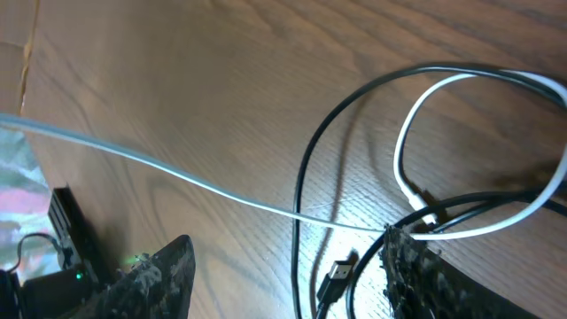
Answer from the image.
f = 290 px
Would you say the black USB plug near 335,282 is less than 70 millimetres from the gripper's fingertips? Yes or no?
no

